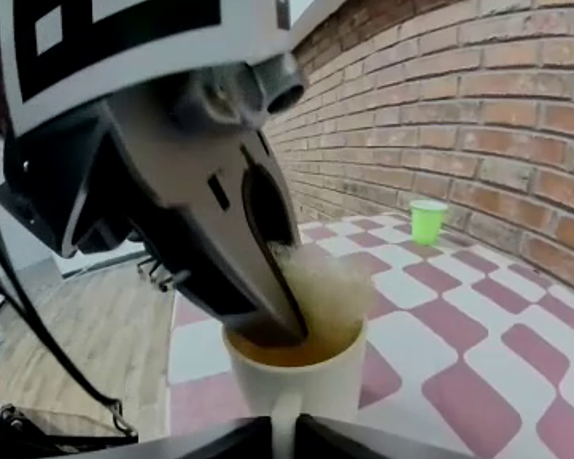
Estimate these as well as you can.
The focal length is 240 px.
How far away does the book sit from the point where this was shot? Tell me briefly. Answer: I can't answer that: there isn't a book in the photo.
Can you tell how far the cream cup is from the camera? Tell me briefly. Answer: Looks like 3.5 inches.
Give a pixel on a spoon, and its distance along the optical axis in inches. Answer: No spoon in view, so I can't say.
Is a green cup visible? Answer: Yes.
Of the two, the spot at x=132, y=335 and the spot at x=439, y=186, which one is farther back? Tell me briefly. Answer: Farther: the spot at x=132, y=335
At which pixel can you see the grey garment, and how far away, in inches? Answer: I can't see the grey garment here.
